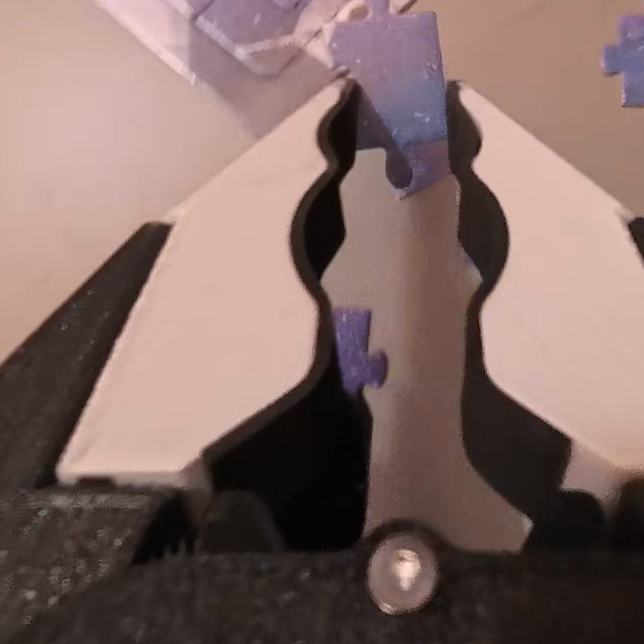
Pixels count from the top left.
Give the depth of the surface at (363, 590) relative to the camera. The camera is separated from the surface at (363, 590) by 58 mm.
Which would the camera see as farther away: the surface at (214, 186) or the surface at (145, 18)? Of the surface at (214, 186) and the surface at (145, 18), the camera is farther from the surface at (145, 18).
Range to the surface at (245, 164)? The image puts the surface at (245, 164) at a depth of 106 mm.
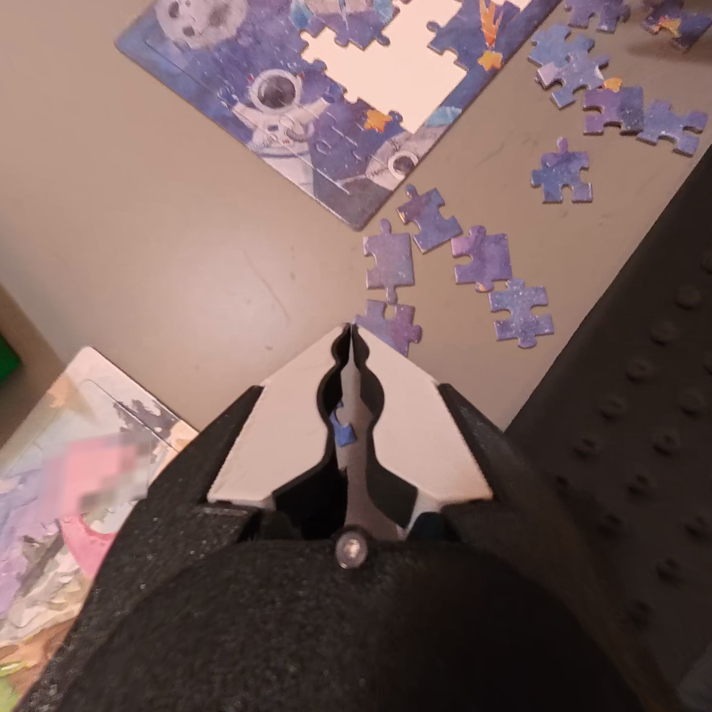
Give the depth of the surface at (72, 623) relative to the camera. The camera is separated from the surface at (72, 623) by 154 mm.
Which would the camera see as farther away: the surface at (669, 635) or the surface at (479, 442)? Of the surface at (669, 635) and the surface at (479, 442), the camera is farther from the surface at (669, 635).
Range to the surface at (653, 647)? The image puts the surface at (653, 647) at a depth of 118 mm.
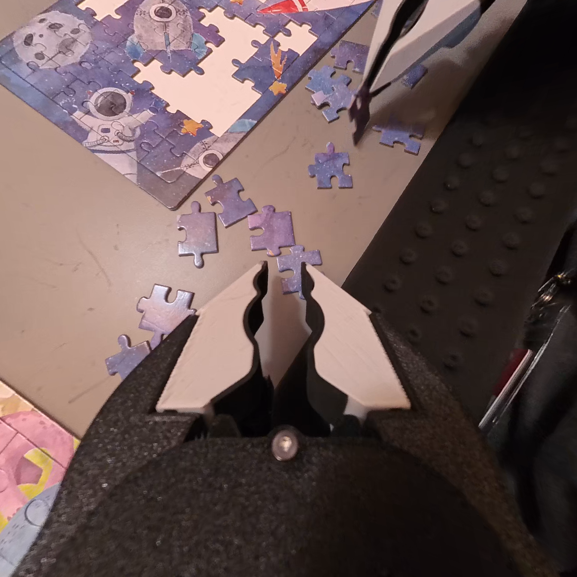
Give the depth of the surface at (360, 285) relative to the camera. The camera is separated from the surface at (360, 285) by 152 mm.
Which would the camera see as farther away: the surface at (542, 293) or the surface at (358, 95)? Of the surface at (542, 293) and the surface at (358, 95), the camera is farther from the surface at (358, 95).
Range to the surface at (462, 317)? The image puts the surface at (462, 317) at a depth of 140 mm.
